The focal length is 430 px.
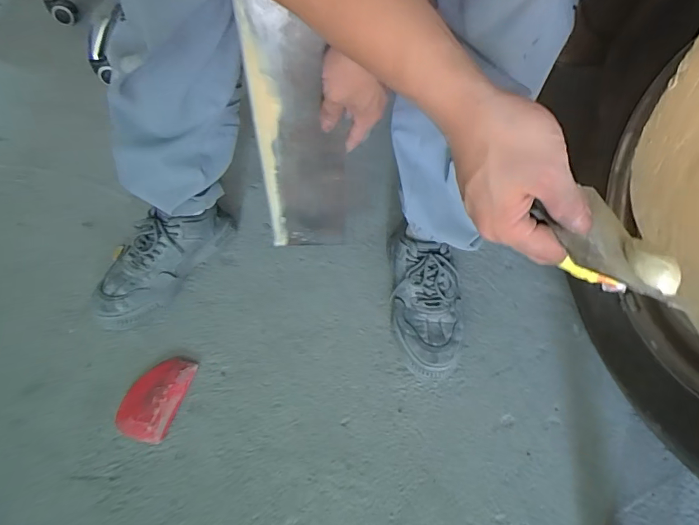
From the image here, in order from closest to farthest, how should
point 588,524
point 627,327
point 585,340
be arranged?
point 588,524, point 627,327, point 585,340

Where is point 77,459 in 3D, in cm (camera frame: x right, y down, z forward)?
(-33.0, 23.9, 52.3)

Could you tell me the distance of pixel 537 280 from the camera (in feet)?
2.353

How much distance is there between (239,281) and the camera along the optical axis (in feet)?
2.284

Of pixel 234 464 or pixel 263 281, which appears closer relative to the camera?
pixel 234 464

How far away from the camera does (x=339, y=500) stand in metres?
0.522

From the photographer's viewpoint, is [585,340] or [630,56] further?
[585,340]

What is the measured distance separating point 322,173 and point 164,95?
212 mm

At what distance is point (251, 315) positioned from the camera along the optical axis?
2.169ft

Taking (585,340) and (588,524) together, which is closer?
(588,524)

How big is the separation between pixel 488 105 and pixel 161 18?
32.6 centimetres

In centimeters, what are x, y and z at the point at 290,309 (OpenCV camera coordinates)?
(-9.2, 7.4, 67.4)

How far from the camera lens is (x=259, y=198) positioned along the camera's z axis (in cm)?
78.8

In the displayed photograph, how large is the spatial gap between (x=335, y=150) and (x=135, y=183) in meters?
0.287

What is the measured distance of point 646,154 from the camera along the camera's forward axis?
0.984 ft

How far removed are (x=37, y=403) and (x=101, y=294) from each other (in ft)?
0.508

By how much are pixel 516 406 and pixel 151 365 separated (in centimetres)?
51.1

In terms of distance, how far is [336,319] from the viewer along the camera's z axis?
66.7 centimetres

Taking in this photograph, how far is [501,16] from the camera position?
0.355 metres

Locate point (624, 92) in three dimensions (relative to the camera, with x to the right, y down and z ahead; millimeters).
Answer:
(344, -213, 539)

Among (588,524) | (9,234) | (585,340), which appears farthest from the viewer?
(9,234)

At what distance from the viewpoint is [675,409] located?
0.512 metres

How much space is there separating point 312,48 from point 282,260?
0.386 metres
